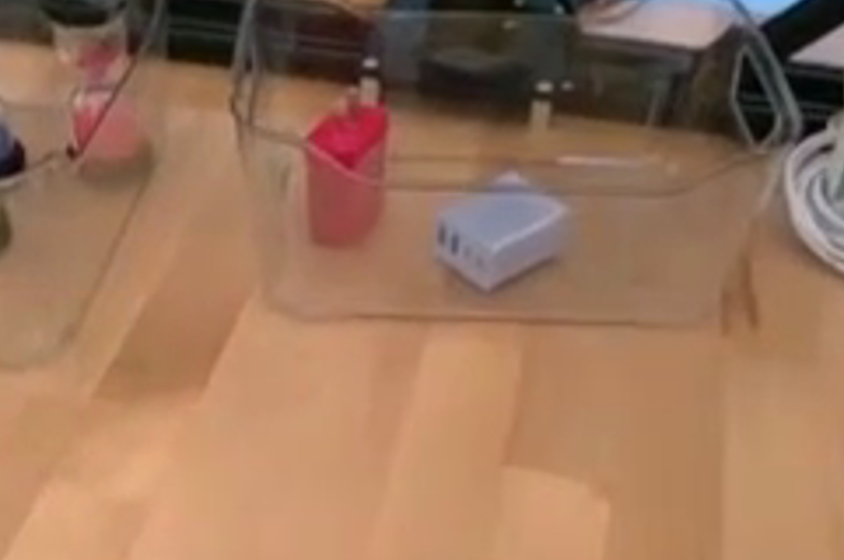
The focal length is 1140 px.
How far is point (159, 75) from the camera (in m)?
0.72
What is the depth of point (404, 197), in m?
0.50
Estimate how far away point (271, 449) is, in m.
0.50
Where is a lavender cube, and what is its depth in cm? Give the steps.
Position in the image: (499, 239)
Endpoints: (445, 261), (556, 200)
Size in the image = √((556 − 445)² + (261 − 200)²) = 127 px
Real size ≈ 5.7 cm
Depth = focal length × real size ÷ size in the image = 1140 × 5.7 ÷ 127 = 51.2 cm
